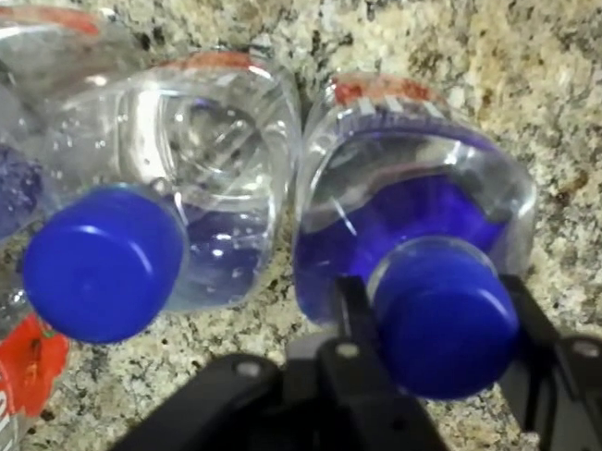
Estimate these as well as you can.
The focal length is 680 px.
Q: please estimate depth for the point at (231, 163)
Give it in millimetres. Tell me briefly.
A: Depth: 178 mm.
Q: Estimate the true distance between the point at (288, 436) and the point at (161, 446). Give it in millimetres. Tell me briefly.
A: ~28 mm
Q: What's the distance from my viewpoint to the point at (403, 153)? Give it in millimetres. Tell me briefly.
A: About 171 mm from the camera.
